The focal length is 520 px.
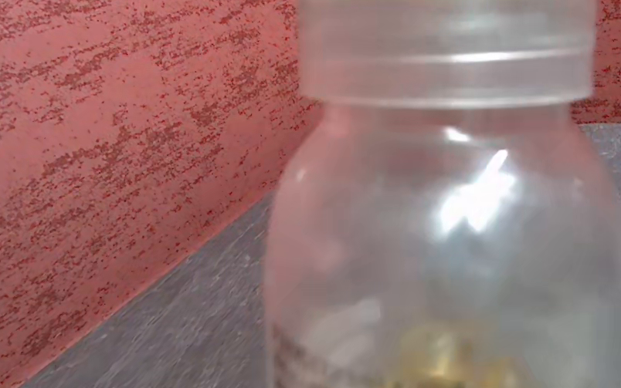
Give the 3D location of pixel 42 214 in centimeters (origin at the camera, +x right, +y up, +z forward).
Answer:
(-22.8, -1.1, 54.9)

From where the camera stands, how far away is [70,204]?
1.846 feet

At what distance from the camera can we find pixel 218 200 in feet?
2.216

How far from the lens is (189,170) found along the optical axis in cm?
64.6

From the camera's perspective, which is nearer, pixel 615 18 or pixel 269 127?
pixel 615 18

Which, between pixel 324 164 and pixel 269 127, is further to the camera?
pixel 269 127

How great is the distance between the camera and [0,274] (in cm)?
53.2

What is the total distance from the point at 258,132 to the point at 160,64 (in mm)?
148

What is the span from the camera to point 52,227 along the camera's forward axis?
0.555 m

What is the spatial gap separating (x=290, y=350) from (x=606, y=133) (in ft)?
1.810

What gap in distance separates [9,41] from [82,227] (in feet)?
0.550

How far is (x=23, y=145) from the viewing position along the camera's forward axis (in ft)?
1.745

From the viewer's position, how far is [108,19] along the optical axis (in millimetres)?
571

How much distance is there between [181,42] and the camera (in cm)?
62.8

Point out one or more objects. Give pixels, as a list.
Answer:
- clear bottle (446,274)

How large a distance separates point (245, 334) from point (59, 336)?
0.668 ft

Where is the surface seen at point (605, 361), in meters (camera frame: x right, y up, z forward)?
(0.037, -0.020, 0.061)
